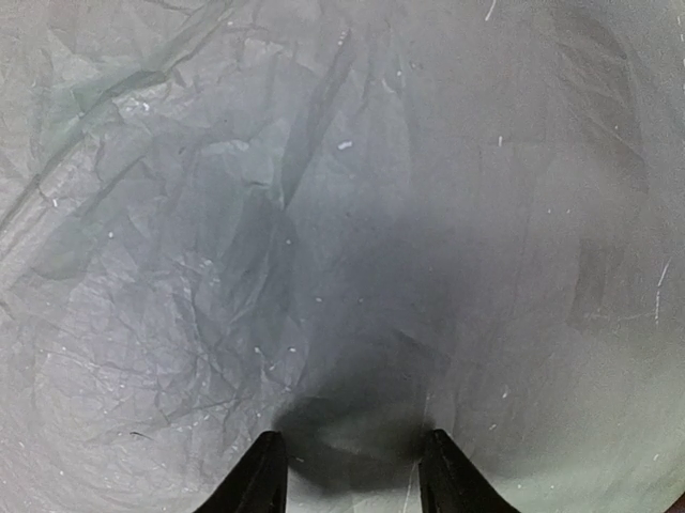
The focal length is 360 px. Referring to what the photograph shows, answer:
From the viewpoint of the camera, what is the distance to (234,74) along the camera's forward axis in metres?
0.078

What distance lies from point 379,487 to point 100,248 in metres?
0.104

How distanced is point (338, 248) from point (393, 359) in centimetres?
3.1

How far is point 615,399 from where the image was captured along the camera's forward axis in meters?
0.091

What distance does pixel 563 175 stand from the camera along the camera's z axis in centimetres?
8.2

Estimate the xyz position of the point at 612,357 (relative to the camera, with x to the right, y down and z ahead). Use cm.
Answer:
(8.2, 3.2, 8.9)

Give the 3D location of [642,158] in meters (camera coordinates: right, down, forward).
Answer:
(0.088, -0.029, 0.081)

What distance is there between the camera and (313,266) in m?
0.085

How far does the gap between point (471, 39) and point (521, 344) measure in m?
0.080

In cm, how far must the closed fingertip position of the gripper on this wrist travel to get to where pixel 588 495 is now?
9.8

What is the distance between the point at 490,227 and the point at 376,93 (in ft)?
0.138

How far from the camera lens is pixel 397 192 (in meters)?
0.083

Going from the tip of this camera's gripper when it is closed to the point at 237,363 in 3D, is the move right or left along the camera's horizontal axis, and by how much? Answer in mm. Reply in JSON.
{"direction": "left", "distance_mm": 30}

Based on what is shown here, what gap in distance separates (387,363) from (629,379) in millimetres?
85

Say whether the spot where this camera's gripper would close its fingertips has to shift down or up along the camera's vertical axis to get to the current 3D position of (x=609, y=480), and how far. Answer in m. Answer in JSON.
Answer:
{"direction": "down", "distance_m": 0.033}

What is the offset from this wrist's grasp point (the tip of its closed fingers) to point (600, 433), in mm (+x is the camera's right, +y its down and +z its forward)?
(85, 7, 0)

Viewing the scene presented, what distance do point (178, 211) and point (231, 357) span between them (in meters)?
0.039

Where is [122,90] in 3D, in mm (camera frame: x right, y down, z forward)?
(-61, -44, 78)

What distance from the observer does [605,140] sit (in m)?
0.080

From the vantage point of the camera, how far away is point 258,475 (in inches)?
2.77

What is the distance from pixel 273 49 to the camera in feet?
0.255

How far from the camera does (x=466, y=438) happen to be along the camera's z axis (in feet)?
0.297
